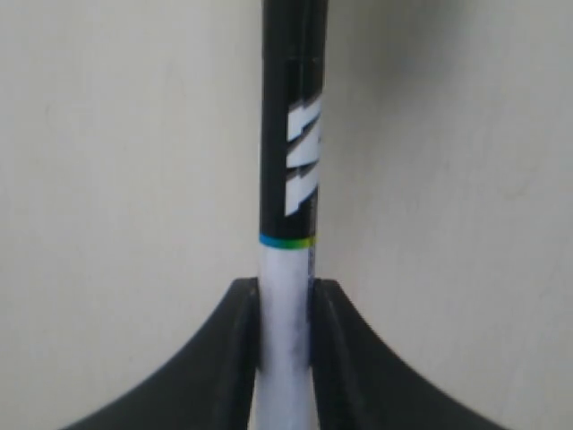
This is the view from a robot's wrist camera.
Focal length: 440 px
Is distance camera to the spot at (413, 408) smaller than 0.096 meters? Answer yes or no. Yes
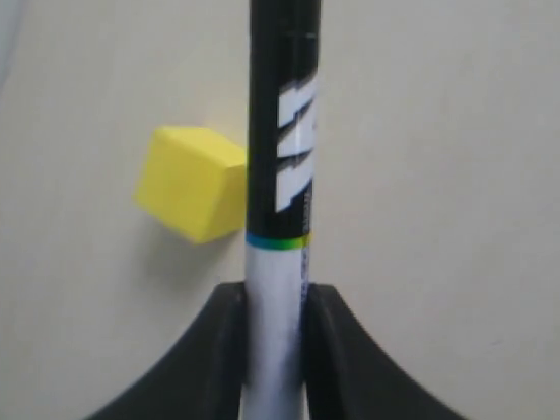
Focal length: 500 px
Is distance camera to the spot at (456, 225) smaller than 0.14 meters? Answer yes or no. No
